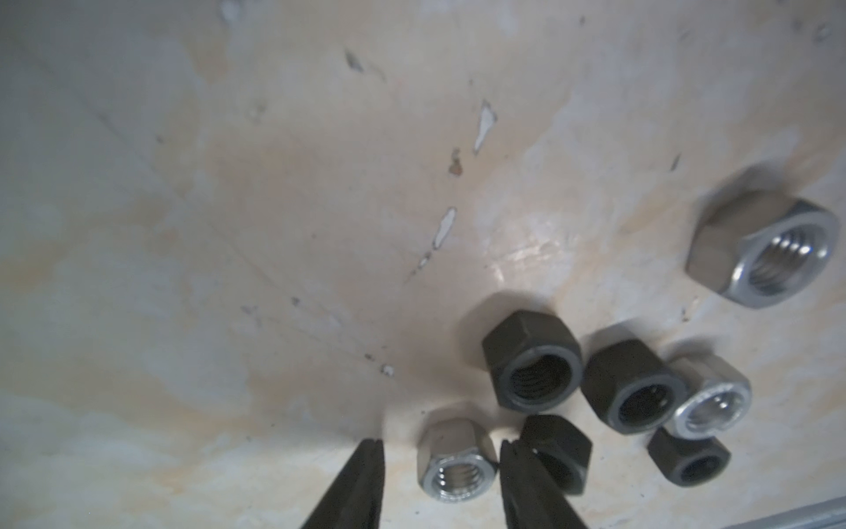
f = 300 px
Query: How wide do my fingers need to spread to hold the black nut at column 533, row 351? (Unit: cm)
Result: 2.3
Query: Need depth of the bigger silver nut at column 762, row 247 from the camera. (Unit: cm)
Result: 6.6
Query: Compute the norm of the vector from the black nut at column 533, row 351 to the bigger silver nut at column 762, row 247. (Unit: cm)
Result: 5.5
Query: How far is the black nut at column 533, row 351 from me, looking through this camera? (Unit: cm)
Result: 7.1
